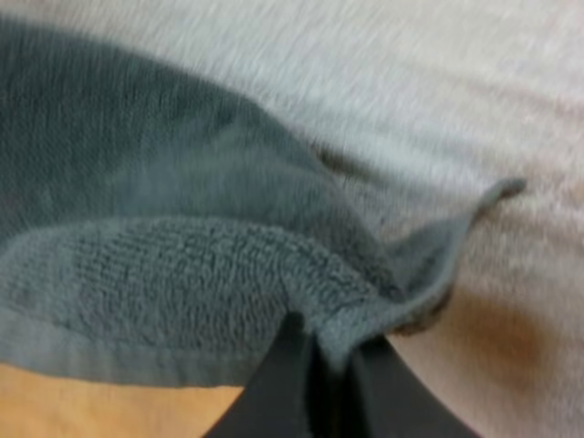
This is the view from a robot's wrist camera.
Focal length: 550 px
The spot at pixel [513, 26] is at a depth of 343 millimetres.
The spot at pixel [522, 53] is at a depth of 341 millimetres.
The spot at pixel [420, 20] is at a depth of 358 millimetres.
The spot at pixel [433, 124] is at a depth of 352 millimetres.
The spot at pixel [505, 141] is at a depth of 340 millimetres.
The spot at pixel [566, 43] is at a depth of 336 millimetres.
